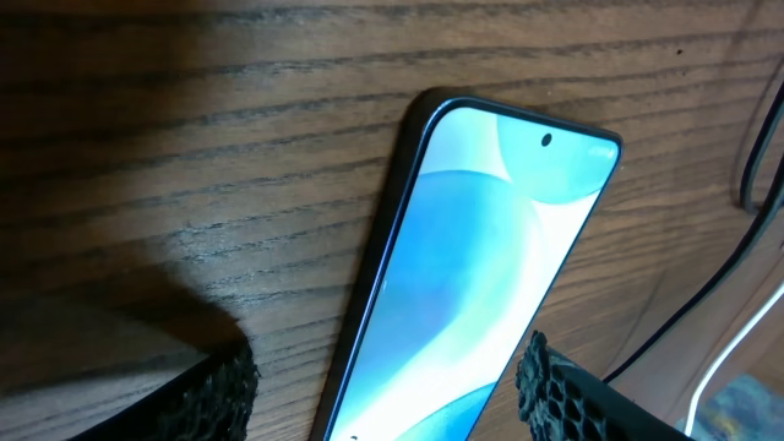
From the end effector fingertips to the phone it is 5.4 cm.
